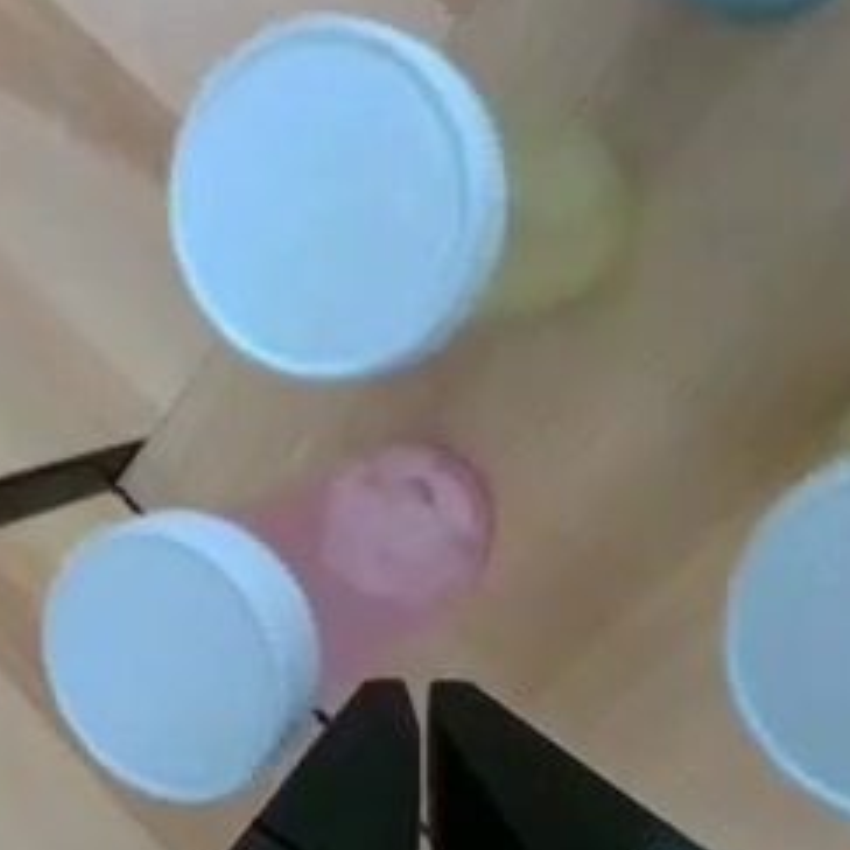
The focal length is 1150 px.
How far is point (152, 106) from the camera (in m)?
0.209
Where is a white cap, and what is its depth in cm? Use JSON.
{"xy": [341, 173], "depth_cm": 8.5}
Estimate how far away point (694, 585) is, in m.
0.141
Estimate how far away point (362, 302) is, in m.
0.086
